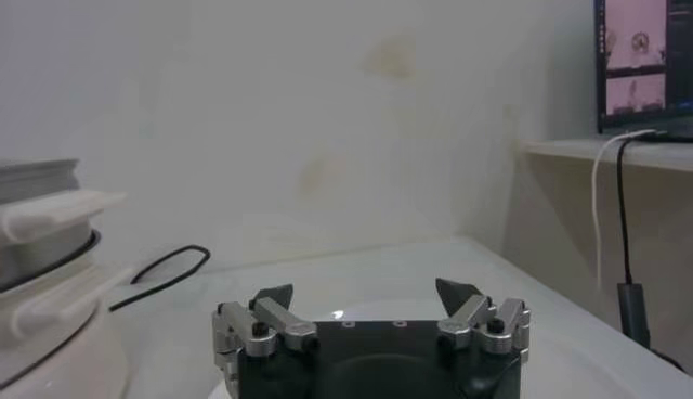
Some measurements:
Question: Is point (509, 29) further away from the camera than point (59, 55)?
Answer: yes

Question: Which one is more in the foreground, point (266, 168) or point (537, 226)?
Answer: point (266, 168)

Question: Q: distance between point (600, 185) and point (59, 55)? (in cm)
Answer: 96.7 centimeters

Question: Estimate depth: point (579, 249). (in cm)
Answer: 73.4 centimeters

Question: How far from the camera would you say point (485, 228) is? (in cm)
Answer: 69.1 centimeters

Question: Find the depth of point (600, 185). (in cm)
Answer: 71.3 centimeters

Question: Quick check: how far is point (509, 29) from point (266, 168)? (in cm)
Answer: 48.5 centimeters

